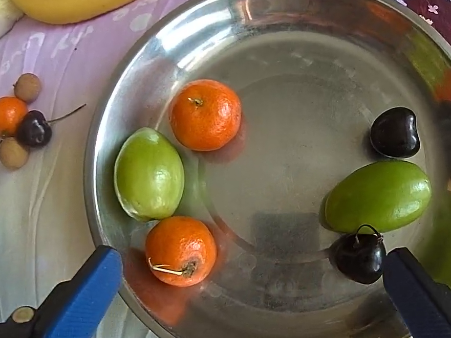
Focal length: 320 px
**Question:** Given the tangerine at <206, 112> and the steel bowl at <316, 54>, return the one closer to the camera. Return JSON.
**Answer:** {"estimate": "tangerine"}

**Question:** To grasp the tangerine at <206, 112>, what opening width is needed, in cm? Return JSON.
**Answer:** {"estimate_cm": 3.8}

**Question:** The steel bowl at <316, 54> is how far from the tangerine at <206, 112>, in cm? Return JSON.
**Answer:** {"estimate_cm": 8.8}

